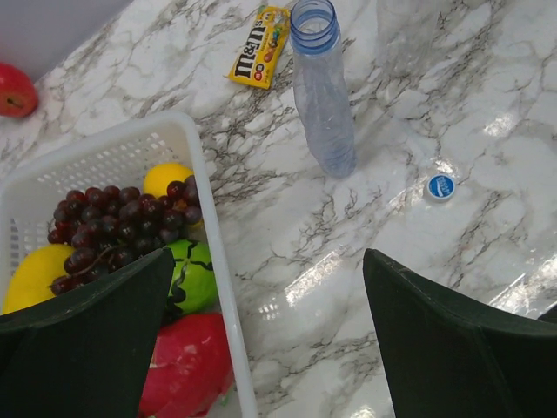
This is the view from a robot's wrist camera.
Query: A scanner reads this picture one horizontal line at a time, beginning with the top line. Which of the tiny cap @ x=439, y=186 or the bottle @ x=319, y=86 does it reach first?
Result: the bottle
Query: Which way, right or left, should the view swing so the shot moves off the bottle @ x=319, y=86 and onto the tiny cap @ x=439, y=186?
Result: right
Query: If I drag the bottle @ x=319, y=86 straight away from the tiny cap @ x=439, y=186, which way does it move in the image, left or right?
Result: left
